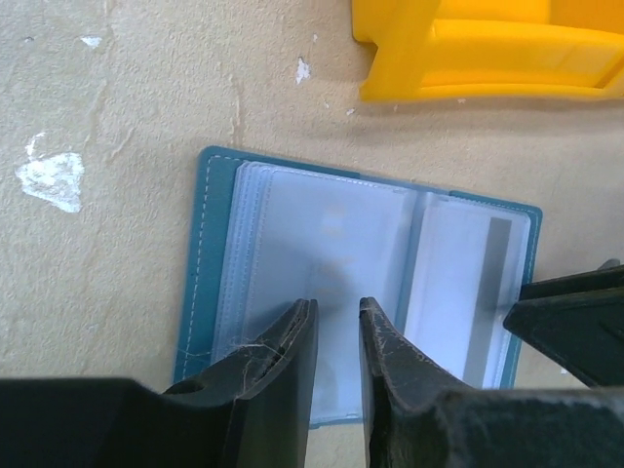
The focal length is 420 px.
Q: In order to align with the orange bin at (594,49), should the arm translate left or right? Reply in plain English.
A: Right, that's it.
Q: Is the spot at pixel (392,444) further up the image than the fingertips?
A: No.
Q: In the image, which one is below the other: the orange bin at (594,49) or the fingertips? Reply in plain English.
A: The fingertips appear below the orange bin at (594,49) in the image.
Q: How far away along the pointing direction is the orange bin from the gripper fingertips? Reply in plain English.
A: Approx. 0.068 m.
